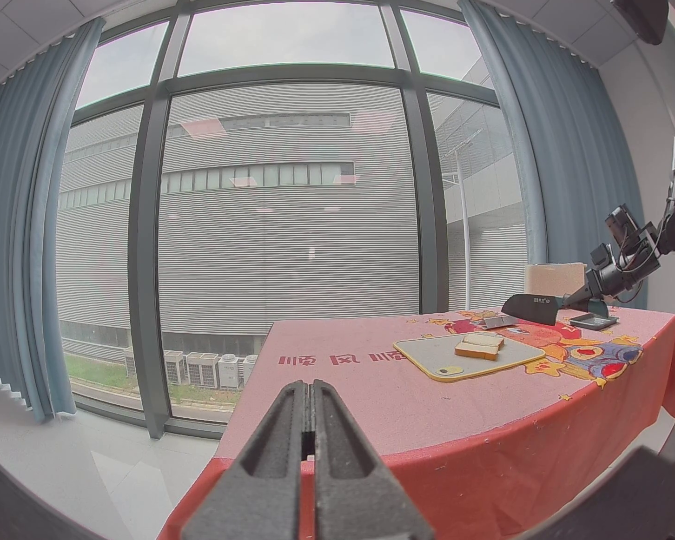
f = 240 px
(1) More than 70 inches between the camera and the surface at x=226, y=112? True or false?
Solution: false
(2) camera to the surface at x=88, y=160 distance pls
Measure in inches. Reply in plain English.
Solution: Estimated at 36.4 inches.
(3) Compared with the surface at x=495, y=354, is the surface at x=327, y=180 farther from the camera? True or false?
Solution: true
(4) how much farther is the surface at x=492, y=148 compared to the surface at x=430, y=341
Measure in inches. Reply in plain English.
Solution: 30.9 inches.
(5) Can you tell how far the surface at x=229, y=349 is from the camera? Measure in inches. Reply in plain English.
Solution: I'd estimate 44.9 inches.
